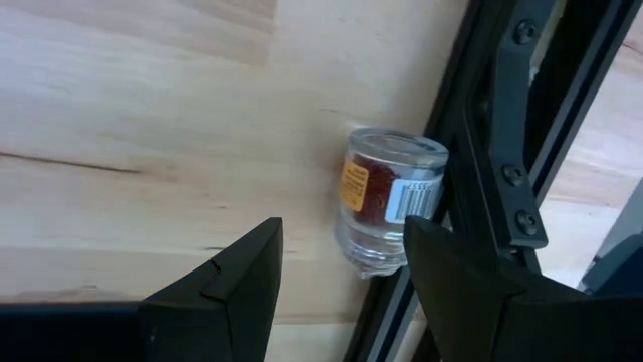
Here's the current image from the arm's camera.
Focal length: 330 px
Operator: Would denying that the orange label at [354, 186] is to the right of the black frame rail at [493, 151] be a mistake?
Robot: no
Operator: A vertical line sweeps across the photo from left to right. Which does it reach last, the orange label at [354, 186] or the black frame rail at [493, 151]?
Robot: the black frame rail
